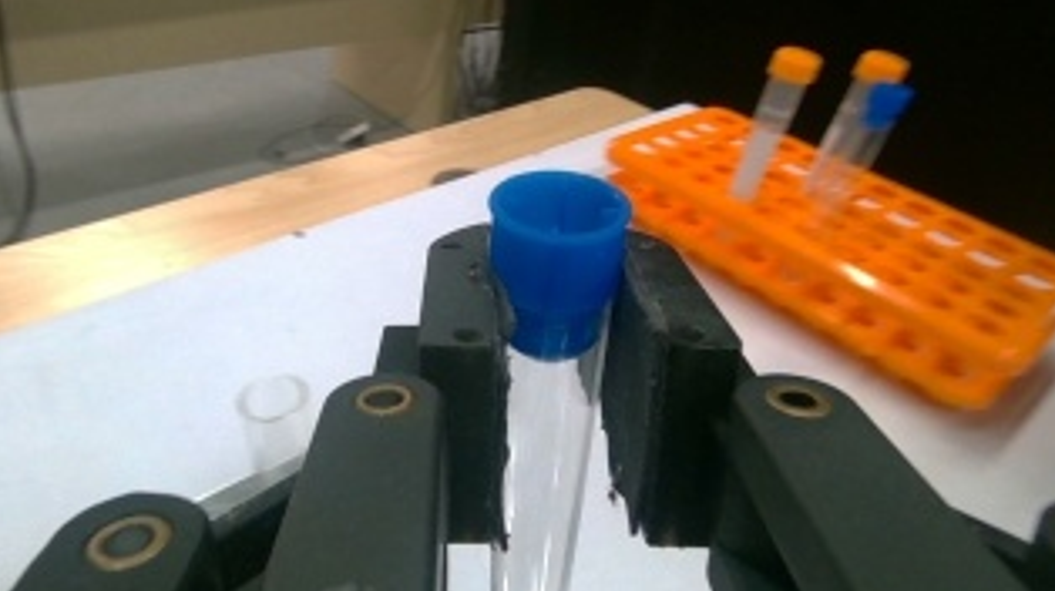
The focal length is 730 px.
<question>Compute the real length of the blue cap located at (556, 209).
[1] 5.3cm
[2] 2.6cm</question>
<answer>[2]</answer>
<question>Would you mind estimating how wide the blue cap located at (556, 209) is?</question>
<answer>1.6cm</answer>
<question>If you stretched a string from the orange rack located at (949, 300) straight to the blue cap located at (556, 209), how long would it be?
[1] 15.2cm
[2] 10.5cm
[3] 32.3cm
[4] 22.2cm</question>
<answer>[3]</answer>
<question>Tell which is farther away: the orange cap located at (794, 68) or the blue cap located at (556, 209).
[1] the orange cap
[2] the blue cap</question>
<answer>[1]</answer>
